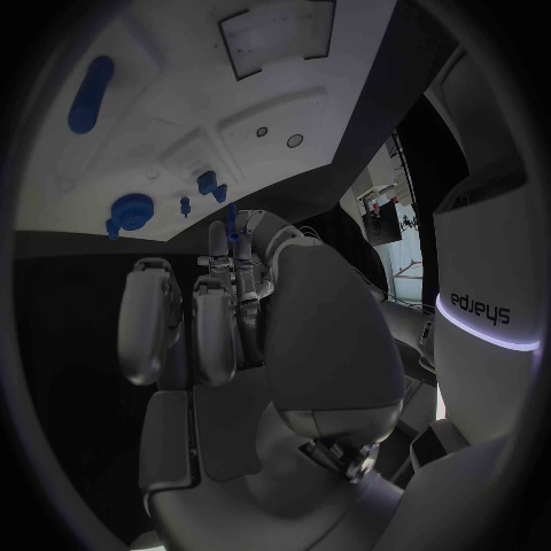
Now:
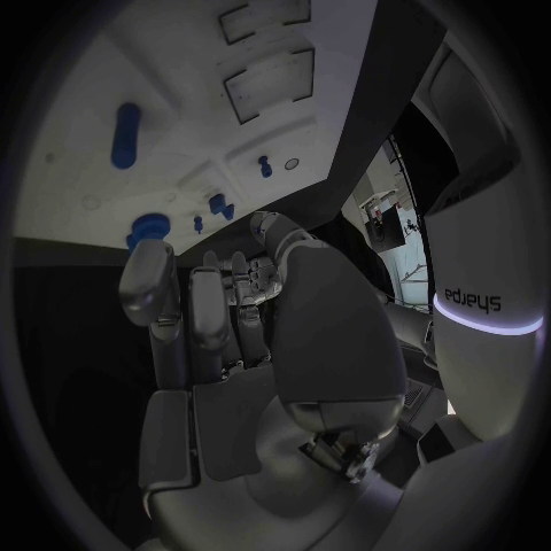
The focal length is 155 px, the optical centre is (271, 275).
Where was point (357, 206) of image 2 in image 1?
[355, 197]
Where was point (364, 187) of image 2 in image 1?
[363, 179]
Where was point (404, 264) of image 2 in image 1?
[398, 259]
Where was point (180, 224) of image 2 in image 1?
[165, 206]
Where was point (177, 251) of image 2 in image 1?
[164, 237]
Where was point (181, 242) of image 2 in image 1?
[167, 228]
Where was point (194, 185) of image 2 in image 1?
[180, 159]
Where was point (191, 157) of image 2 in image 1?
[175, 124]
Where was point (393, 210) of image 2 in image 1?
[390, 205]
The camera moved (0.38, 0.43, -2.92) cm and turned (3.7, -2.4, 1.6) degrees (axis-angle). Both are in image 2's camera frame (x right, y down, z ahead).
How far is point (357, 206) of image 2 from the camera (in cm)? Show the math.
Match in image 1: (355, 197)
Lens distortion: too large to triangulate
Depth ≈ 146.4 cm
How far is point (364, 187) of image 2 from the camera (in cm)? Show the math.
Match in image 1: (363, 179)
Lens distortion: too large to triangulate
Depth ≈ 135.4 cm
